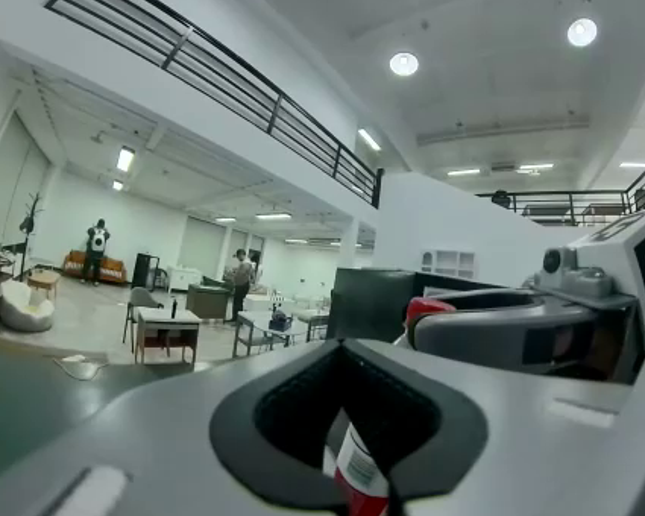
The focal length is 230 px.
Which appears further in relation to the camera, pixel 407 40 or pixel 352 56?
pixel 352 56

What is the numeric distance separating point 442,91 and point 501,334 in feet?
21.45

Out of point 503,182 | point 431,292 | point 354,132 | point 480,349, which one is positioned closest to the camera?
point 480,349

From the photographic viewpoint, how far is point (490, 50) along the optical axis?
9.263ft

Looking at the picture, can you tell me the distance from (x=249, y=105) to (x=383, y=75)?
12.365 feet

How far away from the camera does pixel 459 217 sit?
3.96 meters

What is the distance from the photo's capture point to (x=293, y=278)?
769.0 cm

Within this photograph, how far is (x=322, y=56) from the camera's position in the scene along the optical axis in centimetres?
325.8

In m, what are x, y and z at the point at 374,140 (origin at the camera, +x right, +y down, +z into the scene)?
(1.432, -3.289, 5.810)

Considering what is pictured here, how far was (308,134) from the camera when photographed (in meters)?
3.58

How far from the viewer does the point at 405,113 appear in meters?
5.43

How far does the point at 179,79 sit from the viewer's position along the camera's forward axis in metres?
1.77

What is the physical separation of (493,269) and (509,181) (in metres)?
5.67

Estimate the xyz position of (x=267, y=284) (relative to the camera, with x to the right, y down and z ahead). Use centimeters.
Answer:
(-169.3, 83.8, 712.0)

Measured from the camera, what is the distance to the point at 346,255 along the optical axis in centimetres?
432.6

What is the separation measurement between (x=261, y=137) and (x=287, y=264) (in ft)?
17.07

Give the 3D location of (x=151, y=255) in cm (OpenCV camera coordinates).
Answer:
(-483.1, 5.0, 575.5)

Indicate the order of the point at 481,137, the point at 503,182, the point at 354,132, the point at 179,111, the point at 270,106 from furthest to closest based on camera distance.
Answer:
the point at 503,182
the point at 481,137
the point at 354,132
the point at 270,106
the point at 179,111

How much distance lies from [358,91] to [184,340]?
5.44m

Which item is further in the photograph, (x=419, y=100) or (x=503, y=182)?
(x=503, y=182)

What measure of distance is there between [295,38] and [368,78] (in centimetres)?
222.7

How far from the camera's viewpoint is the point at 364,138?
19.776 ft

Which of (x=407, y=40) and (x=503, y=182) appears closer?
(x=407, y=40)
